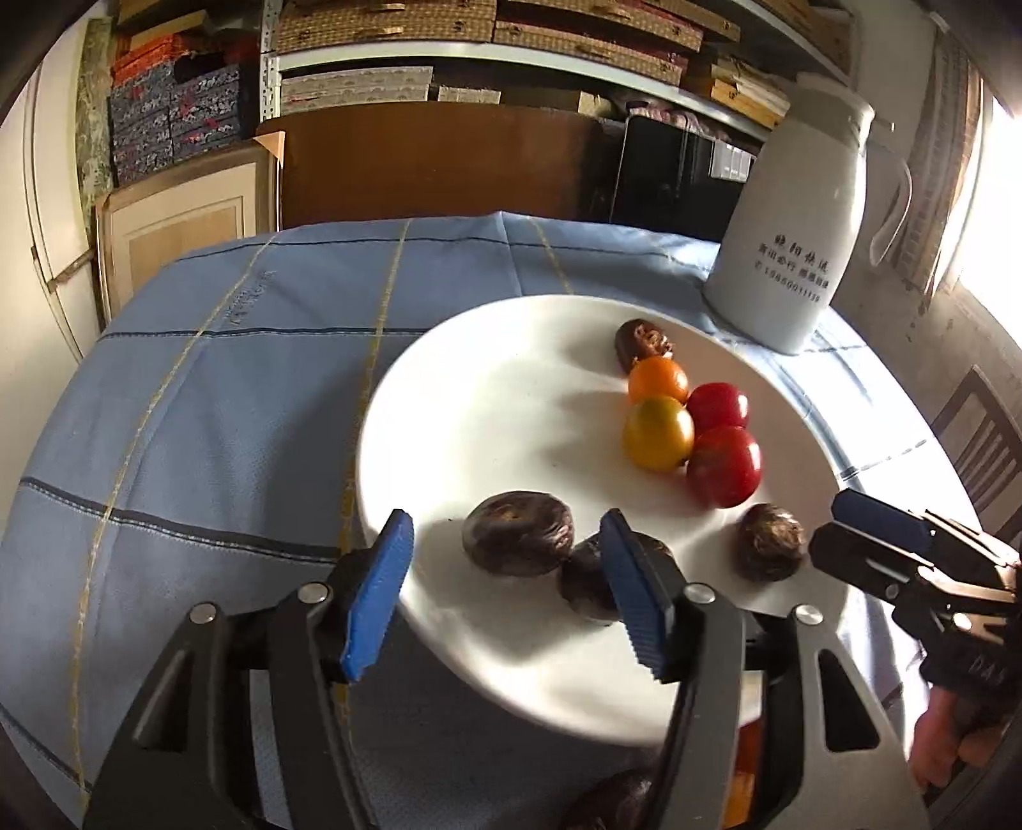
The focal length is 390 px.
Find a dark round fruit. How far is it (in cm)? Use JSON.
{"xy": [519, 531], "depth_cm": 13.5}
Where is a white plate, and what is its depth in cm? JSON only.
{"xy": [509, 396], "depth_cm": 21.9}
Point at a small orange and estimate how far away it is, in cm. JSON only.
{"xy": [655, 376], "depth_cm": 20.1}
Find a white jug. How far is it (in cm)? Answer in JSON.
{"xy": [789, 237], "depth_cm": 26.0}
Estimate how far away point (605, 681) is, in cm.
11.2
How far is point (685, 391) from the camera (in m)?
0.202
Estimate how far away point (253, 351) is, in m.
0.231
